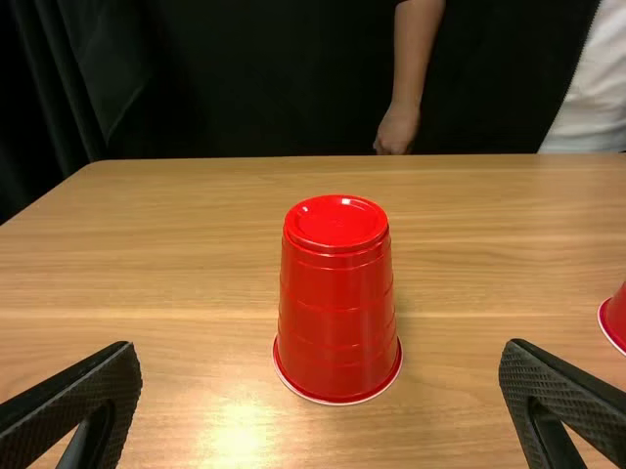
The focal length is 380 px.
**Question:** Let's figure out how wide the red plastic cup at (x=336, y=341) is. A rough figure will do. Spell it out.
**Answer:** Three inches

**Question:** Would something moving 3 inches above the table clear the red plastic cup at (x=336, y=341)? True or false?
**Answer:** False

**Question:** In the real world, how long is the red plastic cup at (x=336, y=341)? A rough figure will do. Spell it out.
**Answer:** Five inches

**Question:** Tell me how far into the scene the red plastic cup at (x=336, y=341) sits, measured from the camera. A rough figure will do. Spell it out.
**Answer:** Nine inches

